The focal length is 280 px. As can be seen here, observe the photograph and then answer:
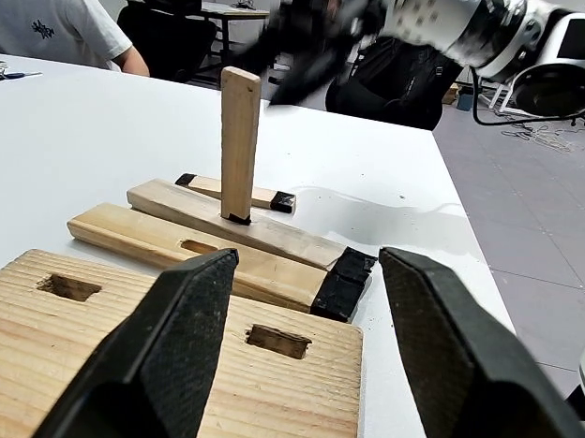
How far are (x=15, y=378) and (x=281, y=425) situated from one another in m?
0.136

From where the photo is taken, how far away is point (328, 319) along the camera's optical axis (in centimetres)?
19.0

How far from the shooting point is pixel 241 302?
0.192 m

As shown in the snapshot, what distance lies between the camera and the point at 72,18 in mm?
805

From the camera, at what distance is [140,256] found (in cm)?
22.9

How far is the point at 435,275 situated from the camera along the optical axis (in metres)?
0.069

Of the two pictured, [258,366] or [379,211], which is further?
[379,211]

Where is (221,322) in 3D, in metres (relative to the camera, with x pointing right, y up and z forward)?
(-0.022, -0.032, 0.086)

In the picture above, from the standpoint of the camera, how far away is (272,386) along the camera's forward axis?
0.149 m

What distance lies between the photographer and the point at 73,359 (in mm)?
149

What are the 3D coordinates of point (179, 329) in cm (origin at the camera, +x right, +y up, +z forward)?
(-2.4, -2.4, 6.0)

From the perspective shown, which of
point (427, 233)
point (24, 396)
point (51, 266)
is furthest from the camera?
point (427, 233)

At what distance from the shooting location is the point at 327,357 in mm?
166

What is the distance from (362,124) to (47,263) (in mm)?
565

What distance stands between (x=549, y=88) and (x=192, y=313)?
356mm

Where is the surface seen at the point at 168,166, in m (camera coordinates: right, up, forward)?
(-0.158, 0.067, 0.370)

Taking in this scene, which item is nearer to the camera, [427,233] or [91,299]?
[91,299]

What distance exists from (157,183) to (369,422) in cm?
26.8

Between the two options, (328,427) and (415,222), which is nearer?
(328,427)

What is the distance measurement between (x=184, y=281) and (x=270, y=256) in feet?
0.541

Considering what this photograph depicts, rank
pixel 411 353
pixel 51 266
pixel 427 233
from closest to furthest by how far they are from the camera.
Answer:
pixel 411 353 → pixel 51 266 → pixel 427 233

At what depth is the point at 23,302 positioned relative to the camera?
17.2 cm

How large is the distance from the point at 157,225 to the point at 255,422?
0.572 ft
